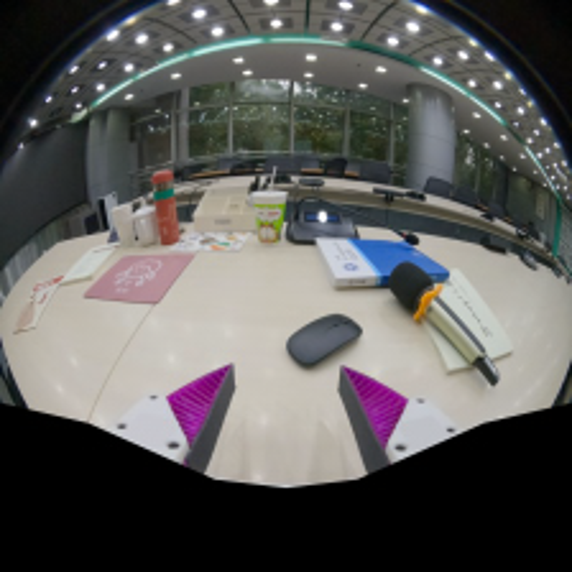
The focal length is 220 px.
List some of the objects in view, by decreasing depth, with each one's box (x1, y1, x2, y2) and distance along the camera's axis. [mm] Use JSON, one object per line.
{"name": "black office chair", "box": [299, 156, 324, 174], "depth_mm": 4151}
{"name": "black office chair", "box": [360, 161, 391, 184], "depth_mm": 2684}
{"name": "black office chair", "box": [424, 176, 455, 199], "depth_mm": 2635}
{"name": "black office chair", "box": [324, 158, 347, 179], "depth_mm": 2574}
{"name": "black office chair", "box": [263, 156, 301, 174], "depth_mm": 2425}
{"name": "black conference device", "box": [373, 186, 426, 202], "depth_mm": 1524}
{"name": "beige box", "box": [194, 189, 255, 232], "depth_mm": 678}
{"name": "black conference device", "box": [286, 202, 360, 245], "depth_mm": 608}
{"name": "white mug", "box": [133, 207, 158, 248], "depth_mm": 542}
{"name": "red bottle", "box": [153, 171, 179, 245], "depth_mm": 523}
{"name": "green and white cup", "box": [250, 192, 289, 243], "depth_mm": 512}
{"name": "blue and white book", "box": [317, 237, 449, 289], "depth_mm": 447}
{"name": "pink mouse pad", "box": [84, 255, 194, 304], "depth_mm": 431}
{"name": "microphone with black foam", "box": [388, 263, 500, 386], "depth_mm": 325}
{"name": "black computer mouse", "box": [286, 314, 363, 368], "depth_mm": 281}

